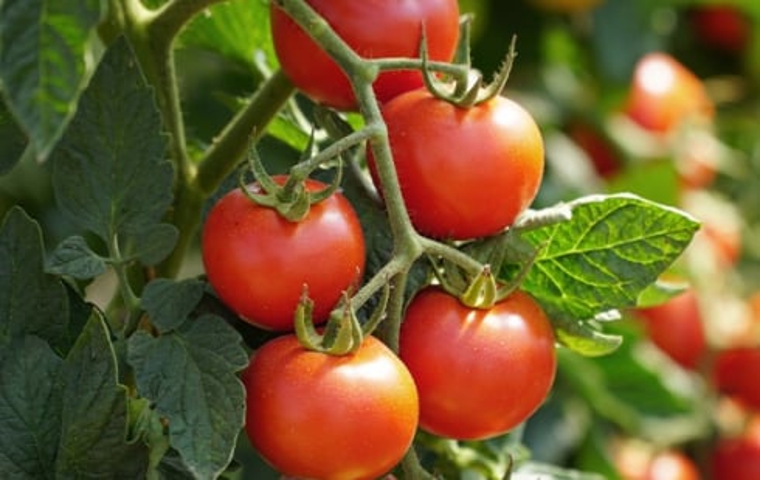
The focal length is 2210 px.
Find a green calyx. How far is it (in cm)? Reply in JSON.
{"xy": [286, 191], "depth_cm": 63.4}
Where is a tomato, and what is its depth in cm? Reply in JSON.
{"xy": [462, 163], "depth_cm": 65.6}
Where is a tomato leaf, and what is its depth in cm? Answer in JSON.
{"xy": [115, 154], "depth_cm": 66.9}
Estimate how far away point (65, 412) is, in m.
0.640
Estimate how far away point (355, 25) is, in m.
0.680
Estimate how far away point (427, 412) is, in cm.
65.9
